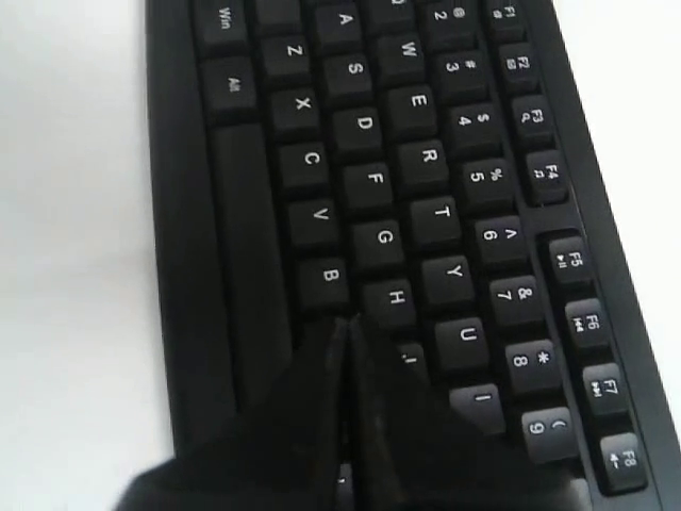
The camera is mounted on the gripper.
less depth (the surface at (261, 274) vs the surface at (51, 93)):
The surface at (261, 274)
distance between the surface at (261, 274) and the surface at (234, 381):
3 centimeters
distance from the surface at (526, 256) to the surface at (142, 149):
13 centimeters
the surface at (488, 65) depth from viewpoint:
18 centimeters
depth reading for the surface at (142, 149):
18 centimeters
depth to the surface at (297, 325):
16 centimeters
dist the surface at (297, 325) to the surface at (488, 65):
11 centimeters
